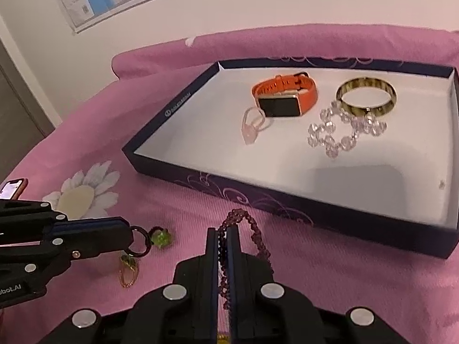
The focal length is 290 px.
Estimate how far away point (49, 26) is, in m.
0.767
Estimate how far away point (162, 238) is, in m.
0.210
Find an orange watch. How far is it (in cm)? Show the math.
Position in the image: (284, 95)
Edge pixels: (254, 99), (317, 92)
Span in the image = √((317 − 254)² + (99 − 92)²) = 63 px
Real span ≈ 6.2 cm
Distance = focal length × real span ÷ span in the image = 290 × 6.2 ÷ 63 = 28.5 cm
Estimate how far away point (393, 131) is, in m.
0.211
